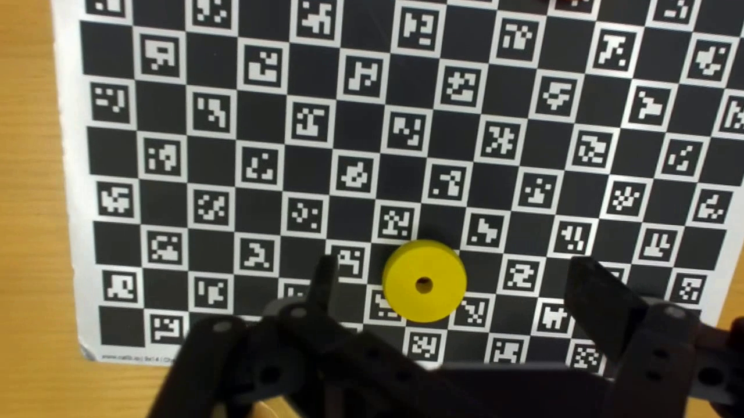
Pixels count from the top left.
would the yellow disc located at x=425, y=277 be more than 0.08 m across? No
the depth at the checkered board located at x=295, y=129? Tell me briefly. Somewhere near 0.176 m.
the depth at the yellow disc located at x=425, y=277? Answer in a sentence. I'd estimate 0.190 m.
